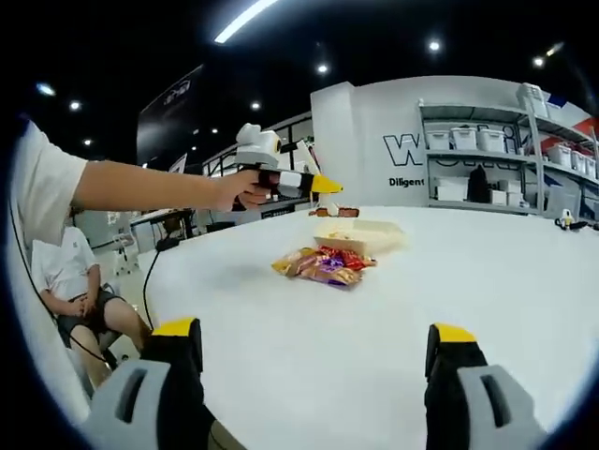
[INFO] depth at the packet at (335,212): 311 mm
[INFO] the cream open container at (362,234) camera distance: 487 mm
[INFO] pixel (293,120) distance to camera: 3551 mm
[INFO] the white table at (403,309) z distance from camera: 186 mm
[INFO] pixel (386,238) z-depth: 357 mm
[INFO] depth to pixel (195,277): 311 mm
